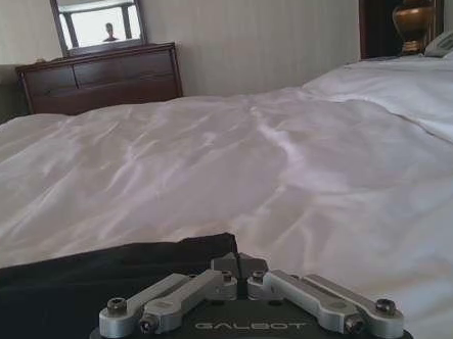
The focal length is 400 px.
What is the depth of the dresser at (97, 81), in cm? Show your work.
Actual size ~ 112.8 cm
Opposite edges: (26, 93), (178, 69)
Size in pixels = sqrt((178 - 26)**2 + (93 - 69)**2) = 154 px
Distance = focal length * actual size / size in pixels = 400 * 112.8 / 154 = 293.0 cm
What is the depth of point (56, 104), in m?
2.948
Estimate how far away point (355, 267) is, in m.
0.315
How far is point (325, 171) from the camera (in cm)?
51.5
